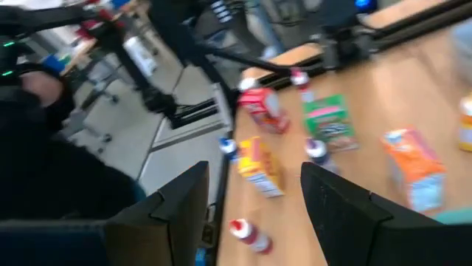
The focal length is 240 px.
Query: In standard image coordinates, is the x value of the box at (x=327, y=115) less than half the image width?
Result: No
Query: If someone accidentally deleted half the image and the box at (x=327, y=115) survived, which half went, left or right?
Result: Left
